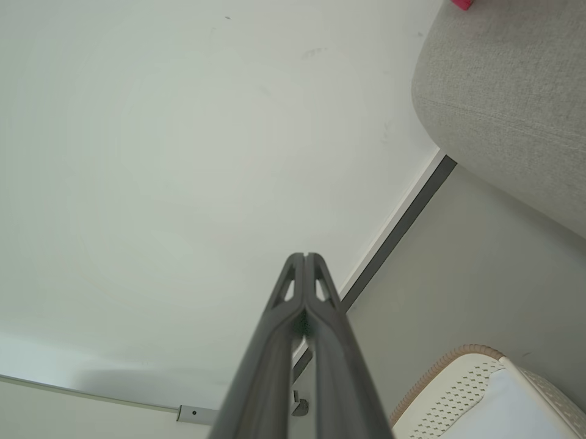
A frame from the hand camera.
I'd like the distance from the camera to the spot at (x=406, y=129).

68.4 centimetres

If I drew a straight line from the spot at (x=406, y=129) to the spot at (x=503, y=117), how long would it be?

46.7 centimetres

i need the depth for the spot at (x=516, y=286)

48.3 centimetres

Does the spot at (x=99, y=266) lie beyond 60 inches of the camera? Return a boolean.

false

